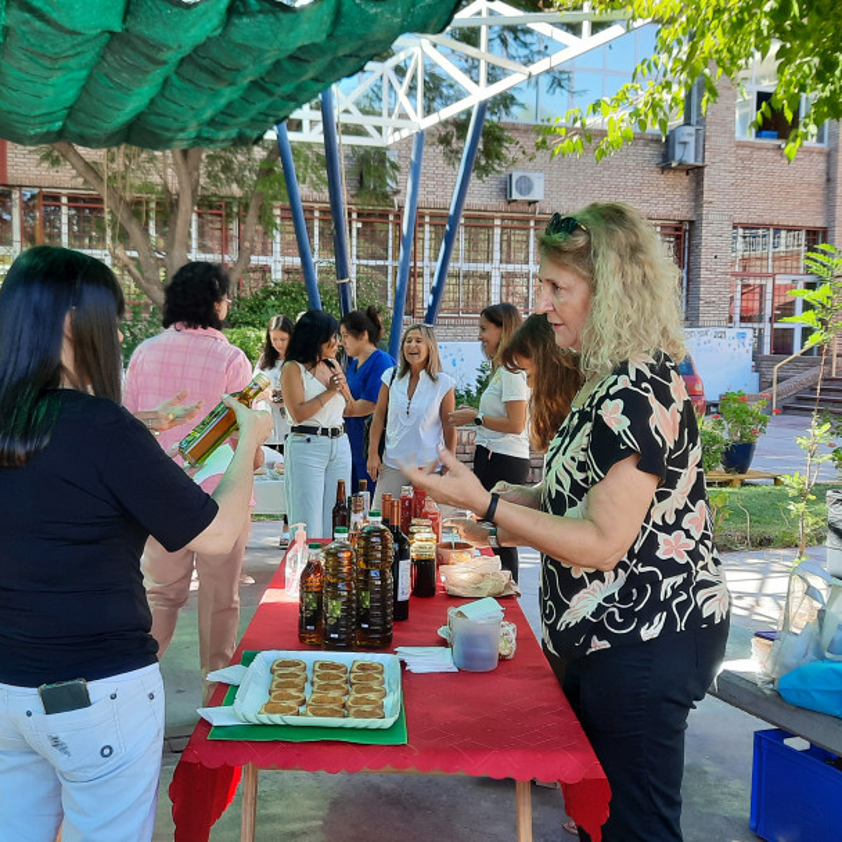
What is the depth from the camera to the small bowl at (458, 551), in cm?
344.6
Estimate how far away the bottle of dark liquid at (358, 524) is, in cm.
281.4
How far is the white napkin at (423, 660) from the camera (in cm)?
238.9
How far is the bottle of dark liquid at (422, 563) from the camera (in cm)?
304.9
